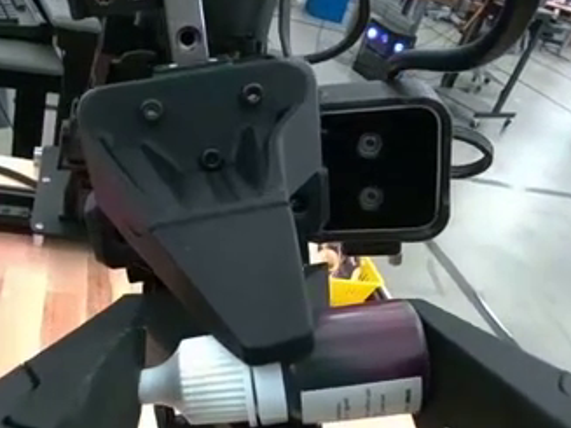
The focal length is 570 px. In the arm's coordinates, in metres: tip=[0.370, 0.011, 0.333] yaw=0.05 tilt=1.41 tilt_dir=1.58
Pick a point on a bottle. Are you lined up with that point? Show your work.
Bottle: pixel (350, 365)
Where the gripper would land if it went straight down: (277, 321)
Offset right in the picture ≈ 0.008 m
Offset up in the picture ≈ -0.019 m
Picture right, in the arm's axes = (cos(yaw), sin(yaw)) = (cos(0.05), sin(0.05)) = (0.999, 0.050)
Picture up, in the arm's axes = (-sin(yaw), cos(yaw)) = (-0.050, 0.999)
Move = offset right * picture right + offset up * picture up = 0.008 * (0.999, 0.050) + (-0.019) * (-0.050, 0.999) = (0.009, -0.019) m
Goal = tip + move = (0.370, 0.011) + (0.009, -0.019) = (0.379, -0.008) m
Length of the move = sqrt(0.009^2 + (-0.019)^2) = 0.021 m
Lined up (within 0.02 m)? 0.021 >= 0.02, so no
